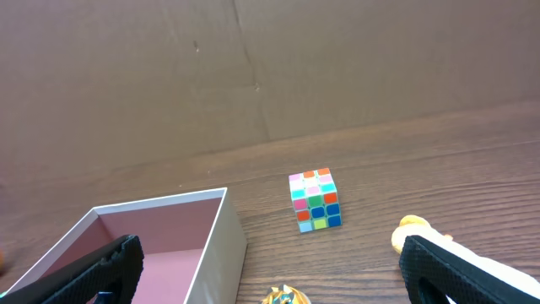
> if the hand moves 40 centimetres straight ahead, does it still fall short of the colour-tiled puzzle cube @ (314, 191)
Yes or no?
no
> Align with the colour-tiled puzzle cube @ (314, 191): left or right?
right
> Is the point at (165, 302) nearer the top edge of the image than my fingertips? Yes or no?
no
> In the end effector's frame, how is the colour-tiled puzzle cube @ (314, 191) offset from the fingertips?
5.6 centimetres right; 11.5 centimetres down; 21.7 centimetres forward
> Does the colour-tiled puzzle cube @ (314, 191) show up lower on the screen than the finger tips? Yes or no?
no
